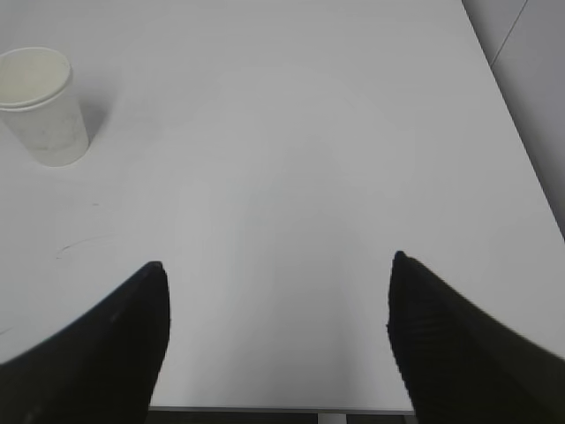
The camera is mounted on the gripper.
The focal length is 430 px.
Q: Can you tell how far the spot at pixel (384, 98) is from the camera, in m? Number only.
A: 0.518
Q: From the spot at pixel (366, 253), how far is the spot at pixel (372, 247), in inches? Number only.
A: 0.3
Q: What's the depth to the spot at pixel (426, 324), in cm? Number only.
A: 9.6
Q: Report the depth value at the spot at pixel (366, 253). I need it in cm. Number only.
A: 38.6
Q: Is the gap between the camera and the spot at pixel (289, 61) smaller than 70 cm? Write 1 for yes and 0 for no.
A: 1
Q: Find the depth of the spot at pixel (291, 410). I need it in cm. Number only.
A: 30.7
